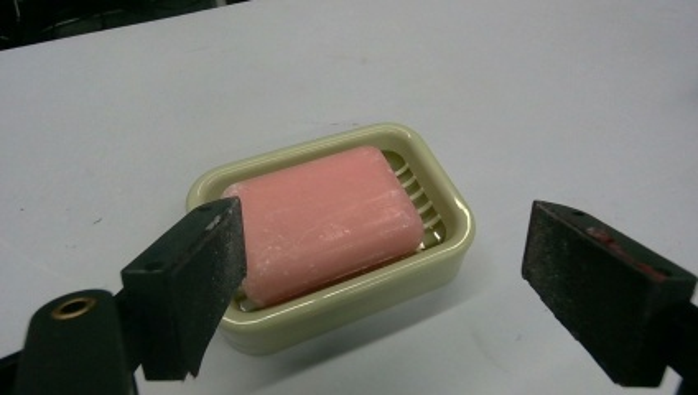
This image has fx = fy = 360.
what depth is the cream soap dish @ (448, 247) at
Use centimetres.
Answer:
Depth: 15.3 cm.
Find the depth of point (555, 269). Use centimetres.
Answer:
Depth: 8.1 cm.
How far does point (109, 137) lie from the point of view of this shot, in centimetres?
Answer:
Point (109, 137) sits about 22.5 cm away.
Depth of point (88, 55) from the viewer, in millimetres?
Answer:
269 mm.
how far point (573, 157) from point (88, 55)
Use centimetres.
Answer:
Approximately 35.5 cm.
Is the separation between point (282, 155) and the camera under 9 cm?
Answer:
No
